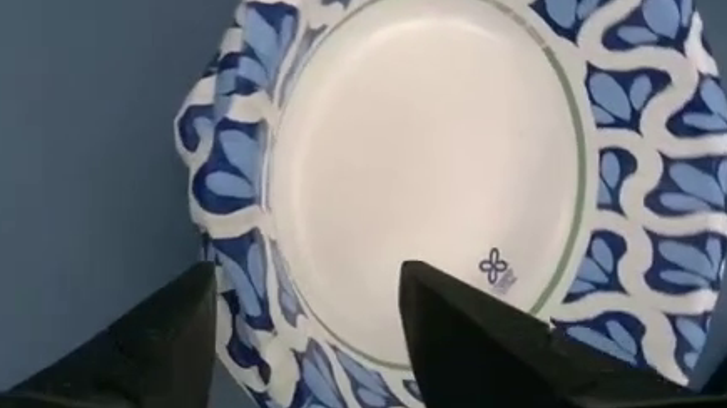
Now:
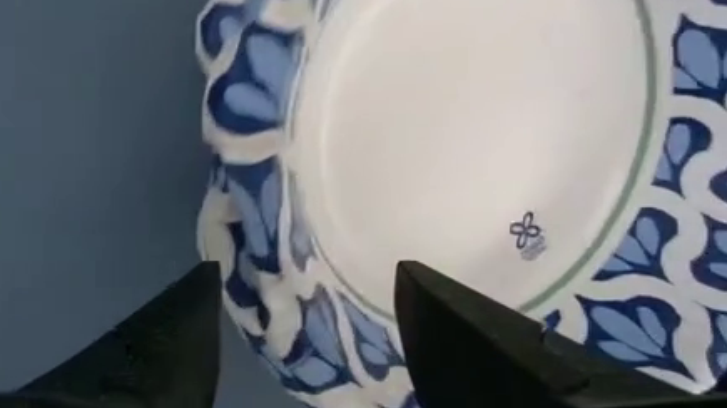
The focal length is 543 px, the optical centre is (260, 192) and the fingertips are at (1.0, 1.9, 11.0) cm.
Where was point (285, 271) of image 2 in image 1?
[278, 328]
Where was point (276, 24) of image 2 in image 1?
[242, 118]
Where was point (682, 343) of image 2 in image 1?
[651, 349]
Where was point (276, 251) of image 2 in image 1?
[268, 311]
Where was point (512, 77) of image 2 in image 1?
[454, 133]
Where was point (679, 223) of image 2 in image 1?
[626, 240]
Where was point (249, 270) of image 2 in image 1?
[246, 330]
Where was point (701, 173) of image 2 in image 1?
[635, 193]
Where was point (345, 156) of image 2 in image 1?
[319, 221]
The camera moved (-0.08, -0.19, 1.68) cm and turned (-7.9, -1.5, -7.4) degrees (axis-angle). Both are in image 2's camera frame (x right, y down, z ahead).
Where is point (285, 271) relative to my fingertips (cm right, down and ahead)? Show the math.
Same point in image 1: (278, 328)
Lens distortion: small
Corrected for the turn = (278, 328) rotated by (7.9, 1.5, 7.4) degrees = (279, 253)
Shift in y = 253 - 271 = -18 px
Pixels from centre = 253 - 192 = 61 px
Depth = (focal length · move down - pixels from centre · move ahead) / shift = (543 · (-0.19) - 61 · 1.68) / (-18) = (-103.17 - 102.48) / (-18) = -205.65 / (-18) = 11.4 cm
Right of the camera = (x - centre x) · depth / focal length = (285 - 260) · 11.4 / 543 = 0.5 cm
Down from the camera = (y - centre y) · depth / focal length = (271 - 192) · 11.4 / 543 = 1.7 cm
From the fingertips = (right, down, depth) - fingertips = (0.5, 1.7, 11.4) - (1.0, 1.9, 11.0) = (-0.5, -0.2, 0.4) cm
Between the fingers? maybe
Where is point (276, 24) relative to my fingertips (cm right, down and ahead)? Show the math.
Same point in image 1: (242, 118)
Lens distortion: small
Corrected for the turn = (242, 118) rotated by (7.9, 1.5, 7.4) degrees = (271, 39)
Shift in y = 39 - 24 = 15 px
Pixels from centre = 39 - 192 = -153 px
Depth = (focal length · move down - pixels from centre · move ahead) / shift = (543 · (-0.19) - (-153) · 1.68) / 15 = (-103.17 - (-257.04)) / 15 = 153.87 / 15 = 10.3 cm
Right of the camera = (x - centre x) · depth / focal length = (276 - 260) · 10.3 / 543 = 0.3 cm
Down from the camera = (y - centre y) · depth / focal length = (24 - 192) · 10.3 / 543 = -3.2 cm
From the fingertips = (right, down, depth) - fingertips = (0.3, -3.2, 10.3) - (1.0, 1.9, 11.0) = (-0.7, -5.1, -0.7) cm
Between the fingers? no
